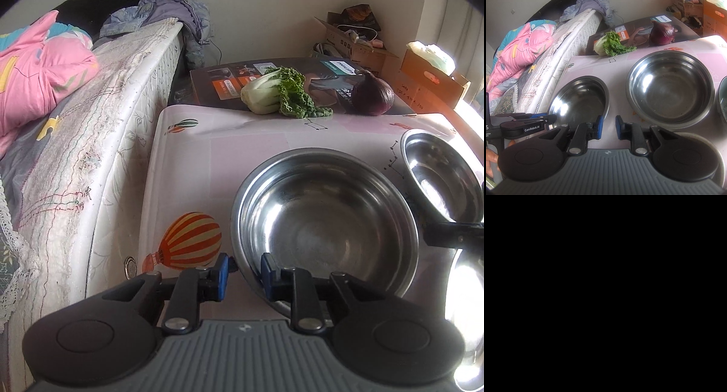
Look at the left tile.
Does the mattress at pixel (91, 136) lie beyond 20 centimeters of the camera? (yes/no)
yes
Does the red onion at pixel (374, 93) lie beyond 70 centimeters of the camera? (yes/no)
no
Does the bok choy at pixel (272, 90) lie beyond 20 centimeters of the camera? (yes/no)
yes
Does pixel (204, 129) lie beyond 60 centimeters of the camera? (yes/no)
no
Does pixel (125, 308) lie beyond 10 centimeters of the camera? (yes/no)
no
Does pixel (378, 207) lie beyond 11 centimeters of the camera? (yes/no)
yes
